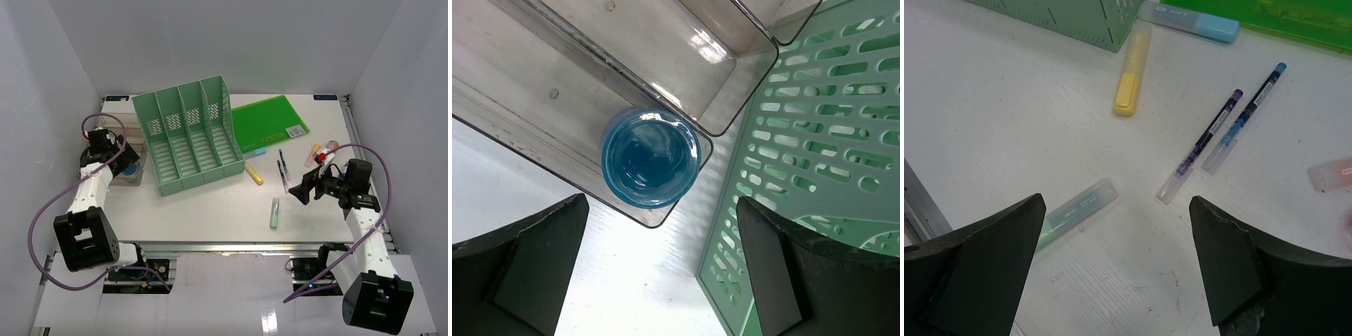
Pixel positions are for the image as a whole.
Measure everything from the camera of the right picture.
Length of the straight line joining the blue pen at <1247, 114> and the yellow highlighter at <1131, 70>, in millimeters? 132 millimeters
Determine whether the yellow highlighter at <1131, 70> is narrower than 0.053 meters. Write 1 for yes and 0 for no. 1
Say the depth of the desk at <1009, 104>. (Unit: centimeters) 33.1 centimeters
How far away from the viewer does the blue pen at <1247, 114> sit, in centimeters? 27.8 centimeters
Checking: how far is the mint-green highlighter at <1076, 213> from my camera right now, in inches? 11.0 inches
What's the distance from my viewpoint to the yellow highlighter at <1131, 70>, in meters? 0.303 meters
